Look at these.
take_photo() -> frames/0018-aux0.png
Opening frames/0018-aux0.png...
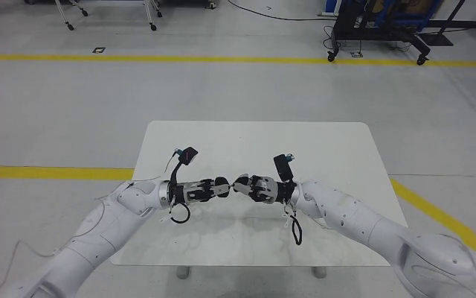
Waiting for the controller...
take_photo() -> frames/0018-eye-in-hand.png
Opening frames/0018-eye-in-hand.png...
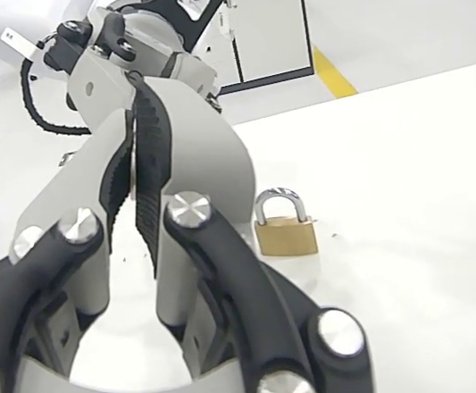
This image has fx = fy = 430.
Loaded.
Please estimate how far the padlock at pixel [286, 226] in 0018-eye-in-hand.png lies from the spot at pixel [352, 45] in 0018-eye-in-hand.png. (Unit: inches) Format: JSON {"value_in": 99.7}
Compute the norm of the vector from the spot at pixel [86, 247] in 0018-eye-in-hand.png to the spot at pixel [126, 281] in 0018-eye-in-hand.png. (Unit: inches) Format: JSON {"value_in": 12.2}
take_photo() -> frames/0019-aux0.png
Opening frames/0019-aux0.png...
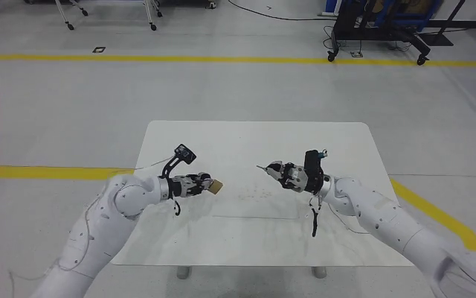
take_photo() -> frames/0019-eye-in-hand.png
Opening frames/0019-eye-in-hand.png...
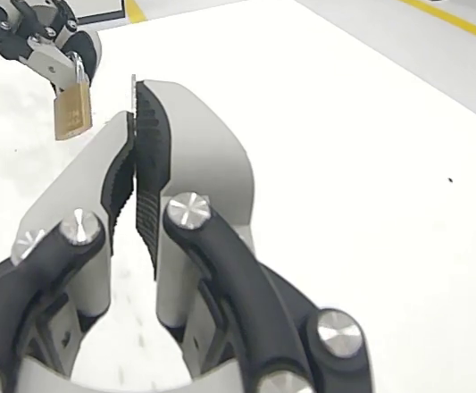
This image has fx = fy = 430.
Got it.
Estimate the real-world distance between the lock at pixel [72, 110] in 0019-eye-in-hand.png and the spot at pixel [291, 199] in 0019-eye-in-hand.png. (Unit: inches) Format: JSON {"value_in": 7.4}
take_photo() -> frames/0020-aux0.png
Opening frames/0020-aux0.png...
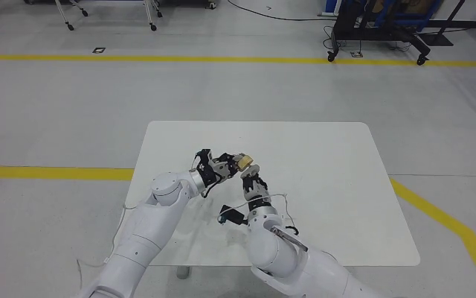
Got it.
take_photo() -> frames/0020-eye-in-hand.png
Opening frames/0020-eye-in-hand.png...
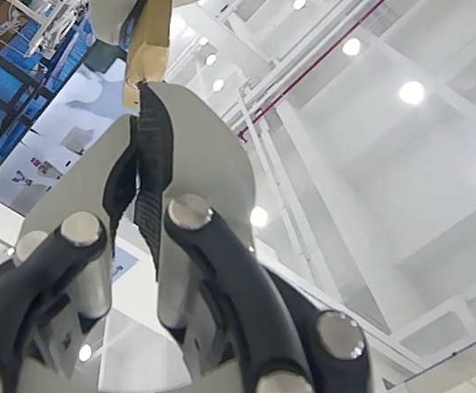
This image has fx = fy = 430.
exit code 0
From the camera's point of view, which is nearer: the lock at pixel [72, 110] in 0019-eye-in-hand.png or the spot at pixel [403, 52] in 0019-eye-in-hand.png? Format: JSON {"value": "lock at pixel [72, 110] in 0019-eye-in-hand.png"}
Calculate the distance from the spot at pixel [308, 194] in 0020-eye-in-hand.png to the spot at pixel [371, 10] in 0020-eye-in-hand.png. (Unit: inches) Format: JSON {"value_in": 115.4}
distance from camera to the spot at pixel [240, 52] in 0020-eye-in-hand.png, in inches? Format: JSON {"value_in": 278.2}
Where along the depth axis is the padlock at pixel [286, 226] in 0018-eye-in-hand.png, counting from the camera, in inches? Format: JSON {"value_in": 14.5}
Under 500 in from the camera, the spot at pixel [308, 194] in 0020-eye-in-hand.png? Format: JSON {"value": true}
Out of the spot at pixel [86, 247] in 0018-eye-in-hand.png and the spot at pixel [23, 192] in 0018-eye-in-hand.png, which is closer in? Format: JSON {"value": "spot at pixel [86, 247] in 0018-eye-in-hand.png"}
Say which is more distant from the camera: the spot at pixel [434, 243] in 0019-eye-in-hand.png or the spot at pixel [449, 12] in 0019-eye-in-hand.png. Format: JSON {"value": "spot at pixel [449, 12] in 0019-eye-in-hand.png"}
